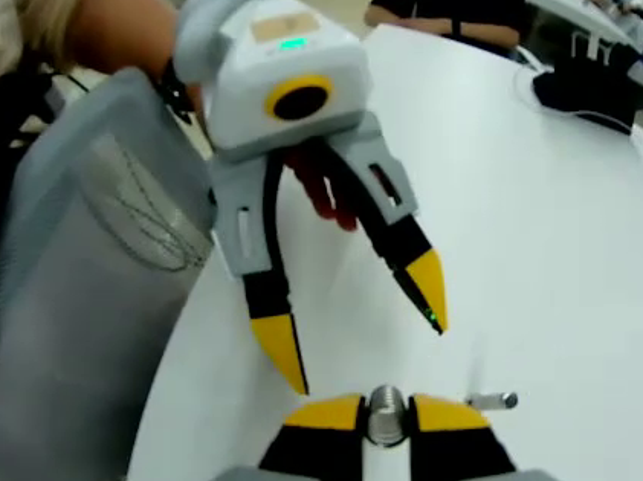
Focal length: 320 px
Q: Let me know whether the point at (x=594, y=442) is farther from the camera than 15in. (Y/N)
A: N.
Q: Does the point at (x=309, y=339) lie beyond 17in of the camera? (Y/N)
A: N.
Q: the point at (x=559, y=353) or the point at (x=251, y=96) nearer to camera
A: The point at (x=251, y=96).
Q: Range to the point at (x=553, y=29)?
A: 57.5in.
Q: So how far away from us is the point at (x=544, y=35) in this picture?
A: 61.5in.
Q: Depth of the point at (x=171, y=359) from the viewer?
A: 8.8in.
